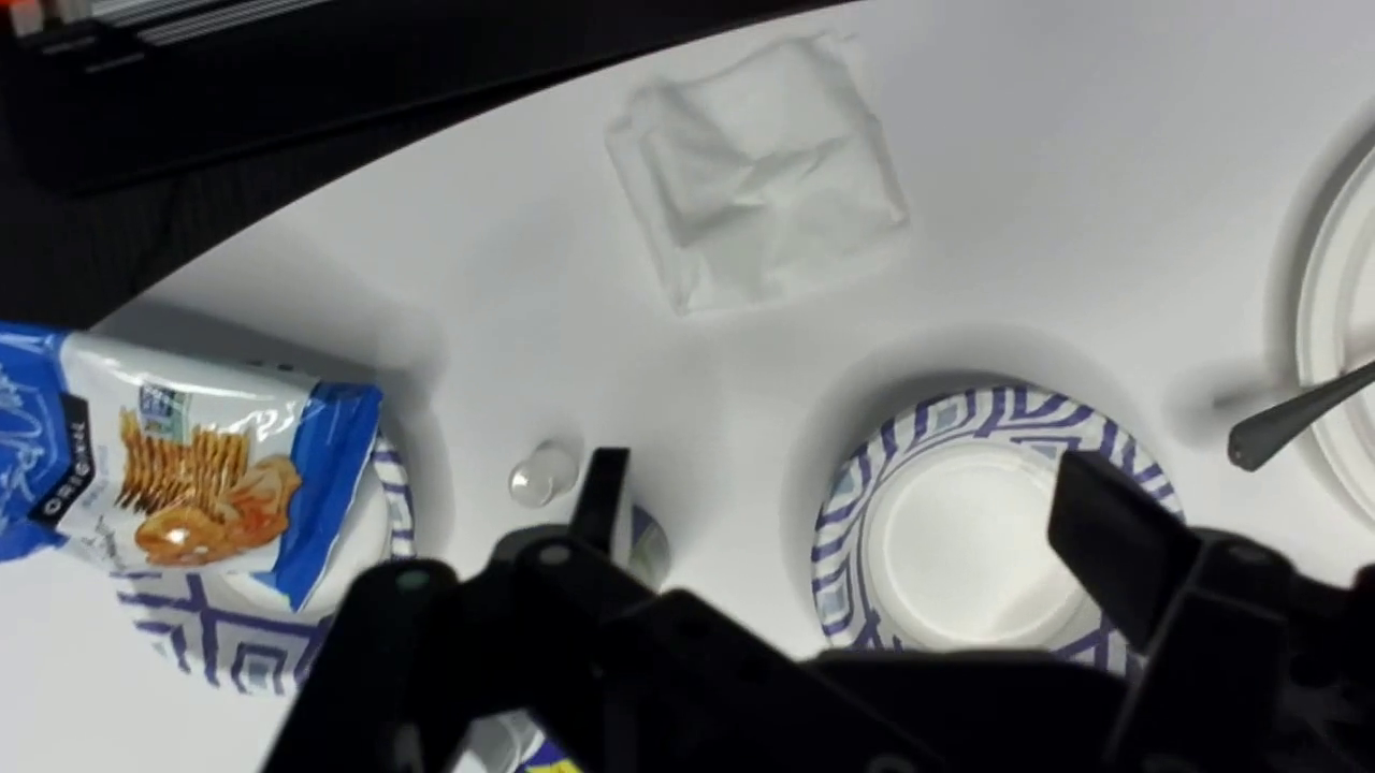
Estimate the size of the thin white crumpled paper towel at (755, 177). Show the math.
Actual size: about 11.6 cm
Endpoints: (636, 217), (882, 135)
Size in the image = sqrt((882 - 636)^2 + (217 - 135)^2) = 259 px
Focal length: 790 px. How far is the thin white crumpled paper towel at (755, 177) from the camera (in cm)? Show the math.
Depth = focal length * actual size / size in the image = 790 * 11.6 / 259 = 35.4 cm
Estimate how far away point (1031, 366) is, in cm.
35.1
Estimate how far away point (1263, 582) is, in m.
0.11
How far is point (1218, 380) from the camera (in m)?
0.34
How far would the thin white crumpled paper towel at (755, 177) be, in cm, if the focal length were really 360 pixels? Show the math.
Depth = focal length * actual size / size in the image = 360 * 11.6 / 259 = 16.1 cm
